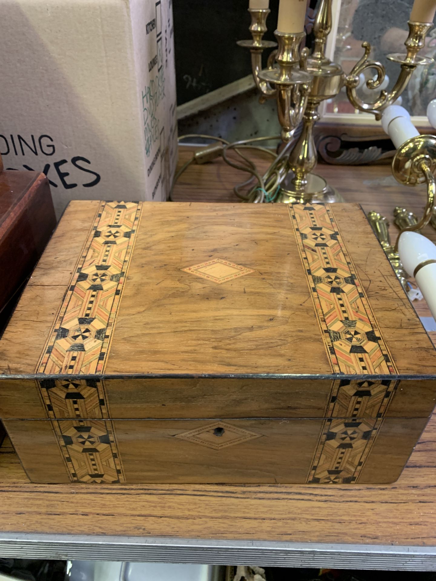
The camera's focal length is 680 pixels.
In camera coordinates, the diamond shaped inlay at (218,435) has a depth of 19.7 inches.
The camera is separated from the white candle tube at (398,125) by 26.0 inches.
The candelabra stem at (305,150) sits 28.9 inches from the camera.
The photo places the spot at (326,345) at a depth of 19.4 inches.
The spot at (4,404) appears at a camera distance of 18.9 inches.
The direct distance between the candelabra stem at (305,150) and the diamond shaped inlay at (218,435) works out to 14.2 inches.
